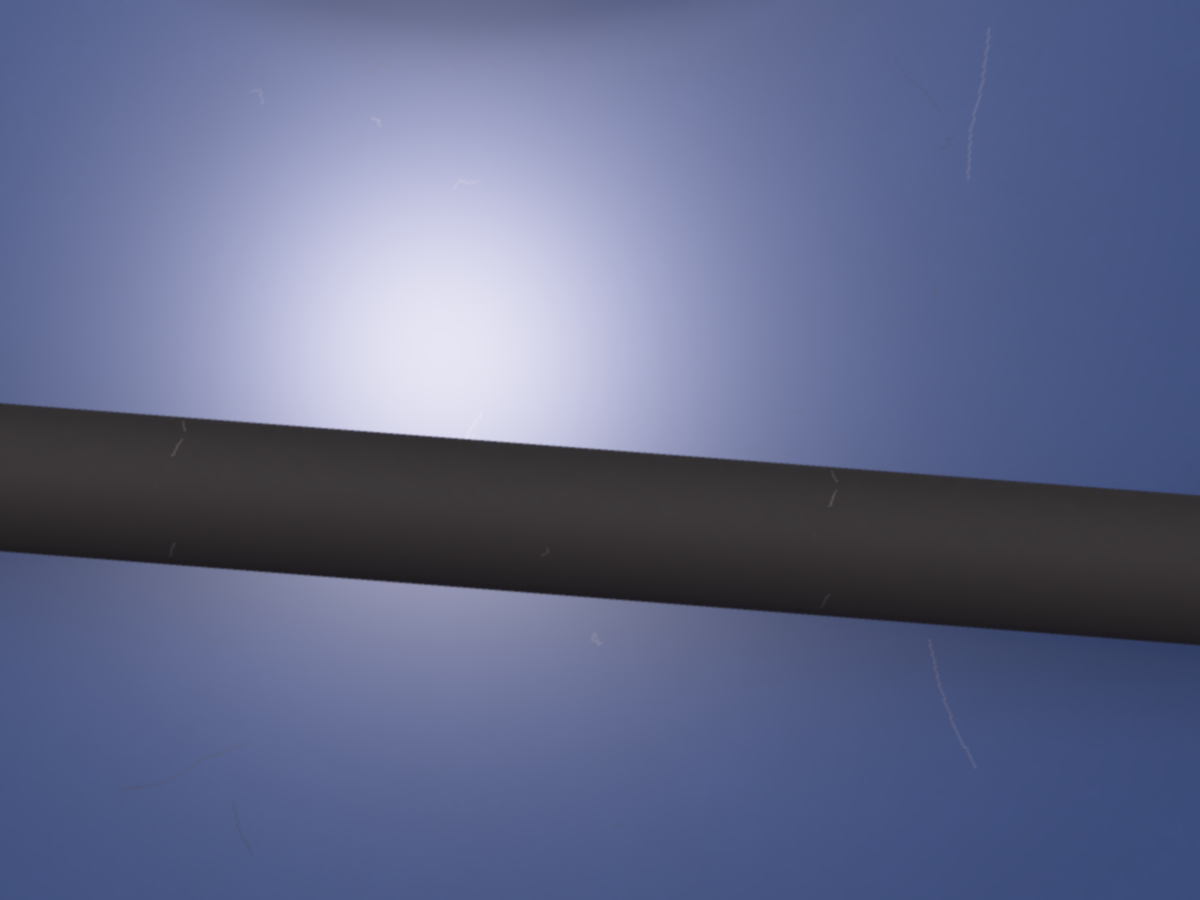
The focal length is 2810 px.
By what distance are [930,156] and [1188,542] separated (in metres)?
0.083

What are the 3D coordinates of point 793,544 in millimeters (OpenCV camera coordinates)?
(31, 15, 457)

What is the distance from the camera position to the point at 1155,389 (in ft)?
1.586

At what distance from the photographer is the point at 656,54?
19.33 inches

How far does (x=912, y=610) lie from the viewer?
0.461 m

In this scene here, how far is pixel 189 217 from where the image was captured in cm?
49.0

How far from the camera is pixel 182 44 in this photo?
0.493 m

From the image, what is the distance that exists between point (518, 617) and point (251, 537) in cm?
5.0

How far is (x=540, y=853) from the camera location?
47.8 cm

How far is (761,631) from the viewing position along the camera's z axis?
481 mm

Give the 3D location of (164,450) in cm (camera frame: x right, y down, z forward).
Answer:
(-7.2, 0.0, 46.2)

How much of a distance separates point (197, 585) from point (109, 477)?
32 millimetres

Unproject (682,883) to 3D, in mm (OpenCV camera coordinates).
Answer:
(14, 74, 477)

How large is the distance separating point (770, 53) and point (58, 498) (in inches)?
5.70

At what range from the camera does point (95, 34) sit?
0.493 metres

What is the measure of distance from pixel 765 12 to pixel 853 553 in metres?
0.101

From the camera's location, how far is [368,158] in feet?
1.608
